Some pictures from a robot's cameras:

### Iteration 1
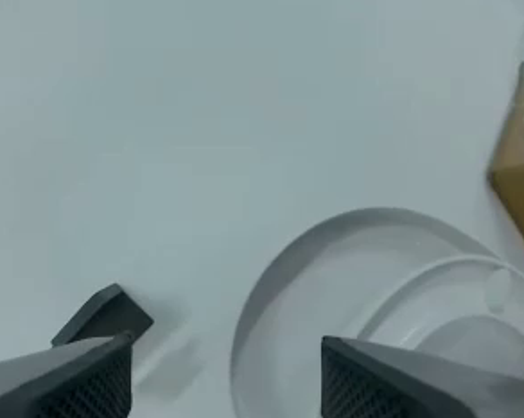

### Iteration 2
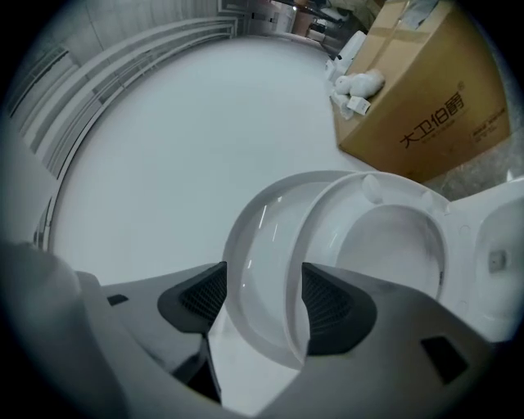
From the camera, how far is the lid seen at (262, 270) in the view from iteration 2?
~20 centimeters
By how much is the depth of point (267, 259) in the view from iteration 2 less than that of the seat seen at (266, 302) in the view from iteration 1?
7 centimeters
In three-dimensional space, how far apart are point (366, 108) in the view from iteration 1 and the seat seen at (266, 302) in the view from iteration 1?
~49 centimeters
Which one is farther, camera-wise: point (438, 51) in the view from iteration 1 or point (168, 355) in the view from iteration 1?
point (438, 51) in the view from iteration 1
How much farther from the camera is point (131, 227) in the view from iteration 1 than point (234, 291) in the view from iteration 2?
29 centimeters
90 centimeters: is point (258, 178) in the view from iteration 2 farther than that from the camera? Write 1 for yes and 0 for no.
0
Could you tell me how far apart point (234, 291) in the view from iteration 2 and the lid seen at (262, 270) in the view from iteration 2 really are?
~6 centimeters
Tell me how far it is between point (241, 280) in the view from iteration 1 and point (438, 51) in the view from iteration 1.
~80 centimeters
